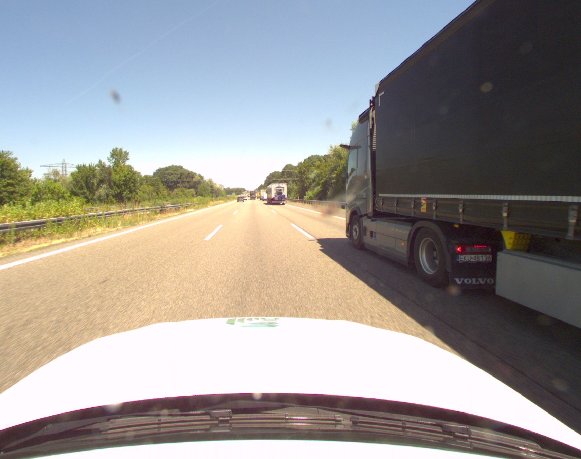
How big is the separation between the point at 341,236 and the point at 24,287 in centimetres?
978

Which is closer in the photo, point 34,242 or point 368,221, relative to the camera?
point 368,221

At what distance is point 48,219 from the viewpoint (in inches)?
415

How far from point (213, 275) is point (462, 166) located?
453 cm

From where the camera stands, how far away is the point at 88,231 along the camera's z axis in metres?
14.0

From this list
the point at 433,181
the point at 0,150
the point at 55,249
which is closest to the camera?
the point at 433,181

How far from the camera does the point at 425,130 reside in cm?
577

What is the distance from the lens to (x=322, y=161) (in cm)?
5858

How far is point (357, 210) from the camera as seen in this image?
9455mm

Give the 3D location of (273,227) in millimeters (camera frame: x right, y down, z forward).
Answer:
(-868, -101, 15855)

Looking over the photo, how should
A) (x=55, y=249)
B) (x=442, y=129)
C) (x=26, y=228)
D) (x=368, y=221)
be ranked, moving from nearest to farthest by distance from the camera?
(x=442, y=129)
(x=368, y=221)
(x=55, y=249)
(x=26, y=228)

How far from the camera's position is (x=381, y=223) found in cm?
781

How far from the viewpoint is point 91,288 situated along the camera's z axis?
5374 millimetres

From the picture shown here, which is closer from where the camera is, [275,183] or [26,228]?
[26,228]

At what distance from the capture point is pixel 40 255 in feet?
27.0

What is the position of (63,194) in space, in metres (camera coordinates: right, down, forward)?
(-36.75, -5.44, 48.82)

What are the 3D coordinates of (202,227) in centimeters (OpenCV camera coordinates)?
(-446, -11, 1625)

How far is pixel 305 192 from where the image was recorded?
76.4m

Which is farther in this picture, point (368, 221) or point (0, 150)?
point (0, 150)

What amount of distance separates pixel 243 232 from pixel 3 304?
973 cm

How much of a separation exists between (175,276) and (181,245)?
4048 millimetres

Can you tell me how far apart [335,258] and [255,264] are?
197 cm

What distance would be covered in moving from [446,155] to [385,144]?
2615mm
